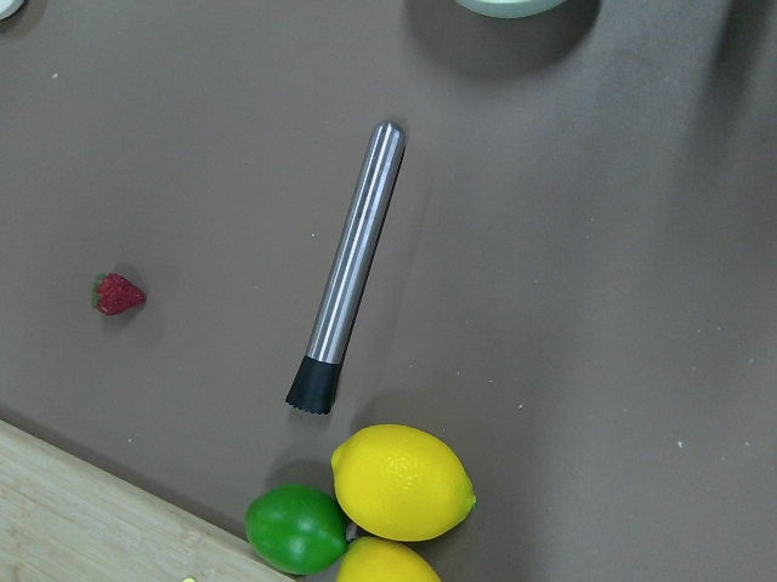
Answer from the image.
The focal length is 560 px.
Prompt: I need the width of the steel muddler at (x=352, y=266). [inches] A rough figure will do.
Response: Roughly 1 inch.

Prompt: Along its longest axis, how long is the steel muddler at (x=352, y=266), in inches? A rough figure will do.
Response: 8 inches, roughly.

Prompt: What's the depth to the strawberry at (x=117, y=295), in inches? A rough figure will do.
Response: Close to 17 inches.

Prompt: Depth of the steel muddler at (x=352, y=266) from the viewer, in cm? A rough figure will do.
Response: Depth: 39 centimetres.

